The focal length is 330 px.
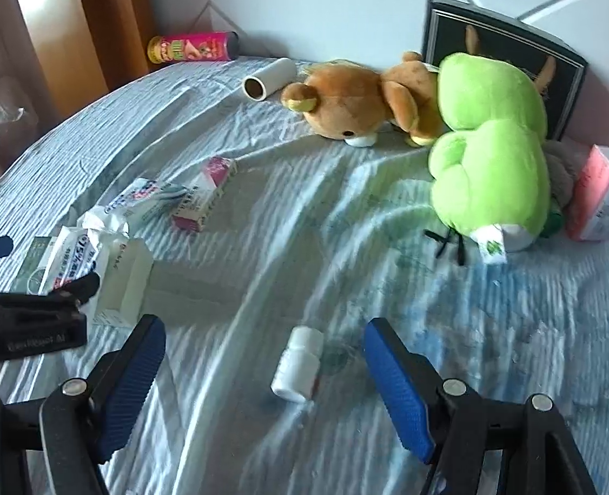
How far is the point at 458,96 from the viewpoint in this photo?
0.952 ft

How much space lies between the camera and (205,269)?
294mm

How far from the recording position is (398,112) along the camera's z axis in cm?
33.2

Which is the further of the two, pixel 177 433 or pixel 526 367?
pixel 526 367

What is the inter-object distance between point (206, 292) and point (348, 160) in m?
0.231

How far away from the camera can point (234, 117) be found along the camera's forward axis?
0.459m

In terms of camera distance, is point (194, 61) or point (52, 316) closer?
point (52, 316)

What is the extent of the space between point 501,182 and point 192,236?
298 millimetres

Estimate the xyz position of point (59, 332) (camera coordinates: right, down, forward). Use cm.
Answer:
(-12.5, 4.7, 13.5)

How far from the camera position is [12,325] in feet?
0.367

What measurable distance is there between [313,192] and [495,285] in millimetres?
211

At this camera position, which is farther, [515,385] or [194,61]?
[194,61]

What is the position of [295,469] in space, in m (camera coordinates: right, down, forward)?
(-0.001, 0.152, 0.192)

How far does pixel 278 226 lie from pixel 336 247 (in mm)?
61

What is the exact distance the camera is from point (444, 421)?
0.240 ft

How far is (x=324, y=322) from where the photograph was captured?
0.263 m

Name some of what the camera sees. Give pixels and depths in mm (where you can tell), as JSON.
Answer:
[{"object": "small white bottle", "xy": [296, 364], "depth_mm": 219}, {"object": "black box", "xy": [504, 46], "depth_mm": 360}, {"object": "brown bear plush", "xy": [348, 102], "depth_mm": 337}, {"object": "pink box", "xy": [606, 191]}, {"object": "green frog plush", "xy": [494, 153], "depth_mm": 263}]

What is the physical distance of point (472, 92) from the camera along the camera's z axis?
0.907ft
